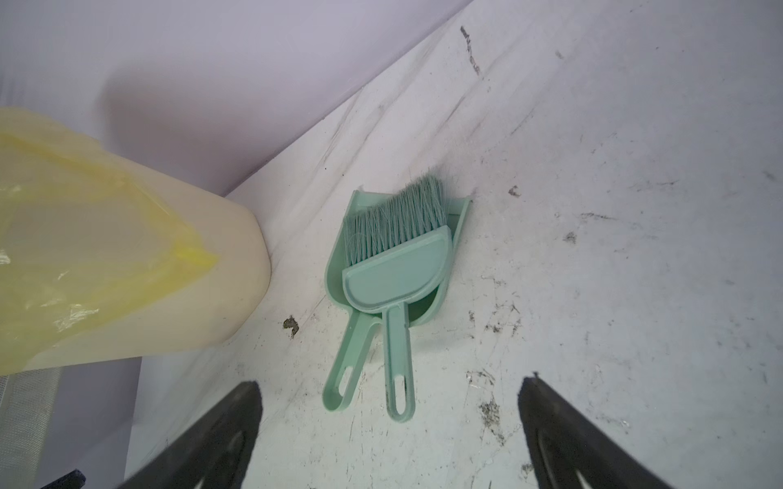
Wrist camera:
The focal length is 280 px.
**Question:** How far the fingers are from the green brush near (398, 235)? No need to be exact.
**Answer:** 18cm.

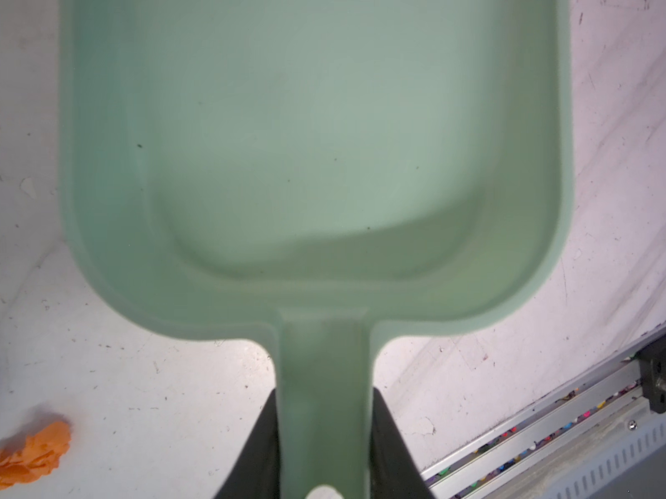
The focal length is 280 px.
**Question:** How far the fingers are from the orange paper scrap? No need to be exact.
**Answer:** 20cm.

